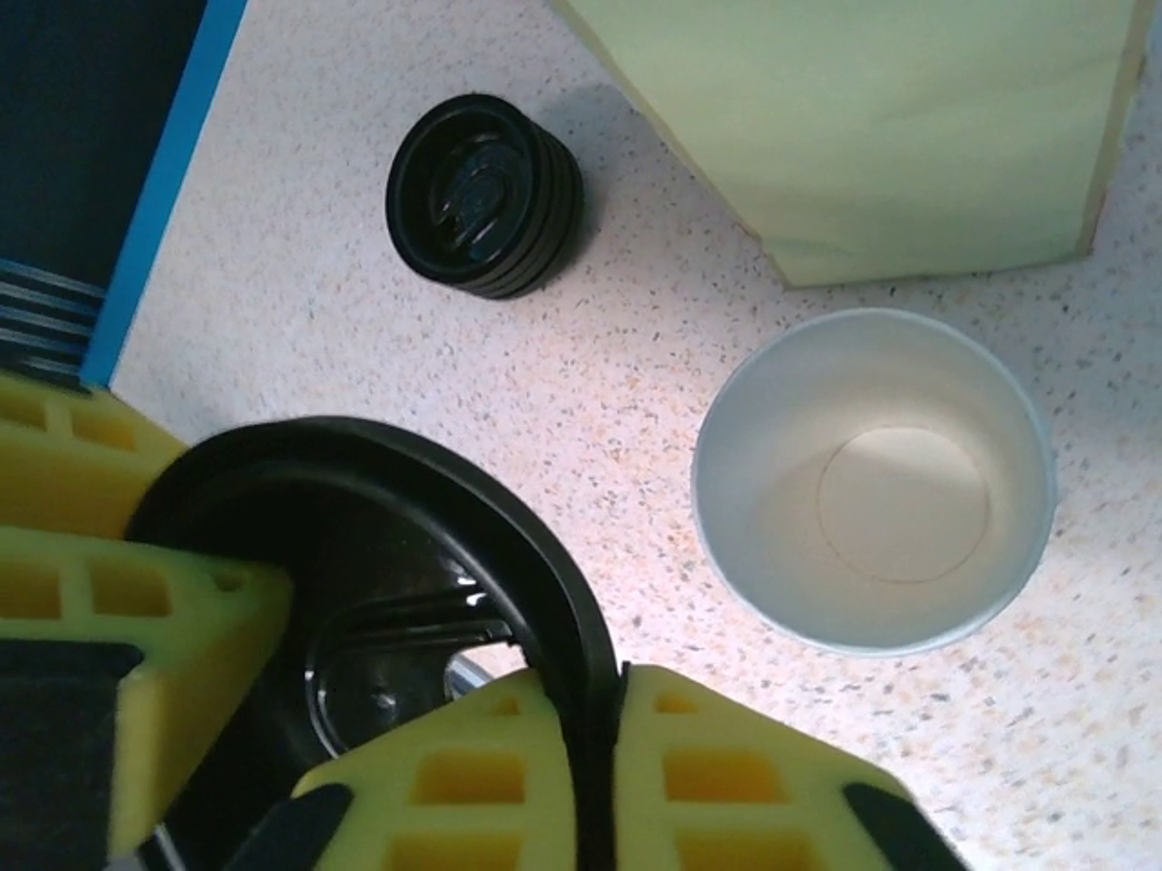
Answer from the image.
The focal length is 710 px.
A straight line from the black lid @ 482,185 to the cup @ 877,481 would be 22.9 cm long.
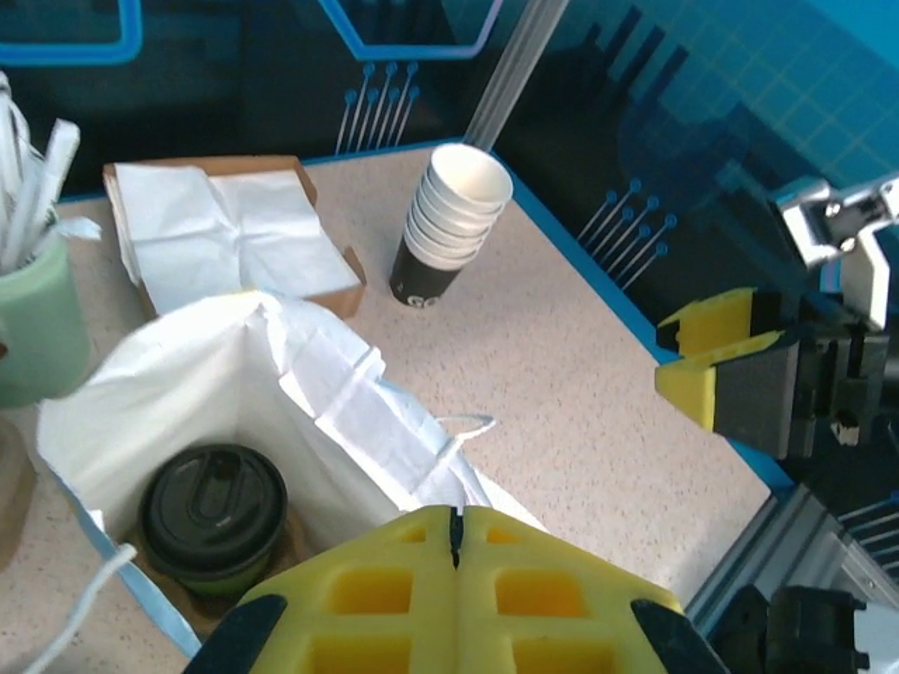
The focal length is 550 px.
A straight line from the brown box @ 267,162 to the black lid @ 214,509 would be 44.3 cm long.
